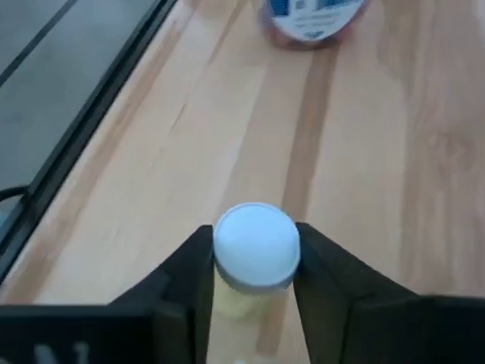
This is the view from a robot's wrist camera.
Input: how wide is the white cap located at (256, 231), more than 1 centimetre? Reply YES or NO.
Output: YES
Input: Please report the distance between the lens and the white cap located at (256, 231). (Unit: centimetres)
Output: The white cap located at (256, 231) sits about 9.6 centimetres away.
